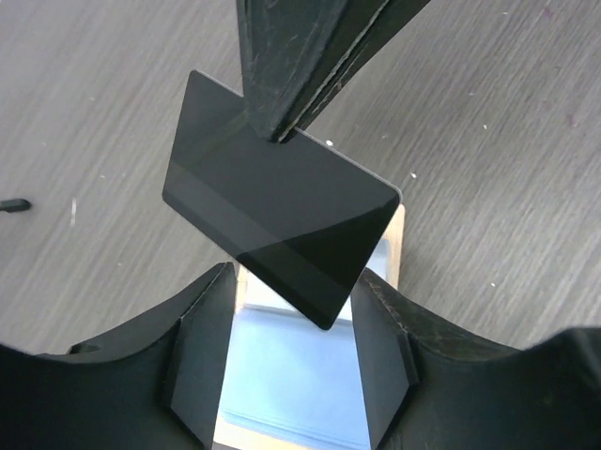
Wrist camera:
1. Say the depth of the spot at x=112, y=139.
around 361 mm
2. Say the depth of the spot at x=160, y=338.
around 80 mm
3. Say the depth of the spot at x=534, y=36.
around 241 mm
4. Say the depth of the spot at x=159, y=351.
around 73 mm
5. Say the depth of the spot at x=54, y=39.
around 434 mm
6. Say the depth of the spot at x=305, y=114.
around 118 mm
